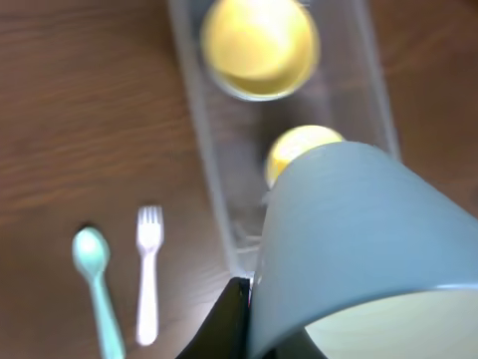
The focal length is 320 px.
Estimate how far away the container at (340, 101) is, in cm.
41.7
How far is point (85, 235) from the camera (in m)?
0.362
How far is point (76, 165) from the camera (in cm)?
37.4
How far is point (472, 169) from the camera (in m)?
0.437
